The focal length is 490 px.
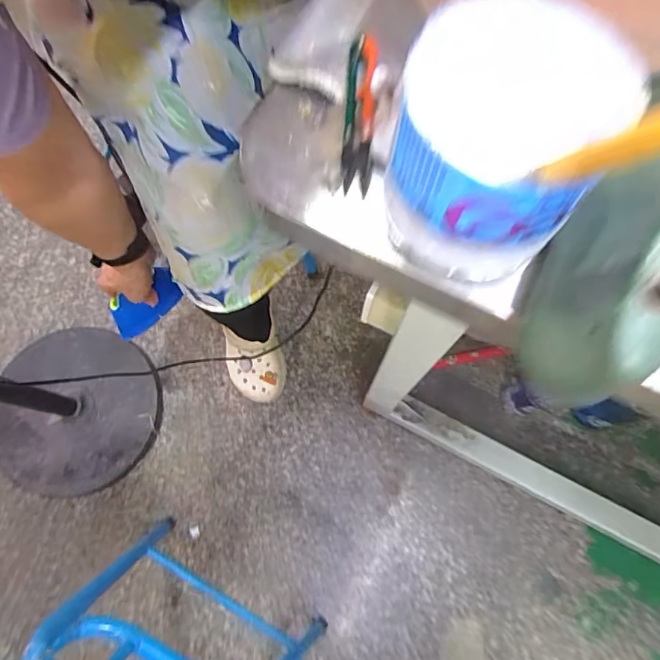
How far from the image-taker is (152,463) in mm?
954

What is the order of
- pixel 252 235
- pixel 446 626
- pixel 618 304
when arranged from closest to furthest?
pixel 618 304 < pixel 252 235 < pixel 446 626

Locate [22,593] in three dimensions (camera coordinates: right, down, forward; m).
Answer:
(-0.556, 0.475, 0.882)

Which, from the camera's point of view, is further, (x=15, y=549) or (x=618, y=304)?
(x=15, y=549)

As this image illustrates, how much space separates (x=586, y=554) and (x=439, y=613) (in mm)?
294

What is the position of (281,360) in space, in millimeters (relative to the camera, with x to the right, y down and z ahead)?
(-97, 62, 972)

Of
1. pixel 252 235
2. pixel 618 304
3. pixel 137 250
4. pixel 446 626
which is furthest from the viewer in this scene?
pixel 446 626

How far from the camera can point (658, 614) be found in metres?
0.874

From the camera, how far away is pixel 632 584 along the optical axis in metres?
0.890

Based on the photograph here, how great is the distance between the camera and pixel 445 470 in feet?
3.124

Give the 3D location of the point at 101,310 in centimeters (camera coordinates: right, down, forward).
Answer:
(-50.3, -4.3, 107.3)

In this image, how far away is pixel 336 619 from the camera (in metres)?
0.870

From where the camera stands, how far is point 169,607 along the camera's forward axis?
2.886 ft

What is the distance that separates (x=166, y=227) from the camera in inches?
18.19

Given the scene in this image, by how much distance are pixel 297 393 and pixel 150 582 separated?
43.5 cm

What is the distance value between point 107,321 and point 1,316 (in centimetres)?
22.1

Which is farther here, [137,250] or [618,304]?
[137,250]

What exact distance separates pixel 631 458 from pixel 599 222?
881mm

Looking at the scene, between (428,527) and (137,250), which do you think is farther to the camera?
(428,527)

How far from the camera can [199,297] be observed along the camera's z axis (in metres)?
0.508

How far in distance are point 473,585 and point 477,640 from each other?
8.7 centimetres

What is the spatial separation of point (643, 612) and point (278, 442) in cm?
72.6

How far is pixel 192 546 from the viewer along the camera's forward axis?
35.83 inches
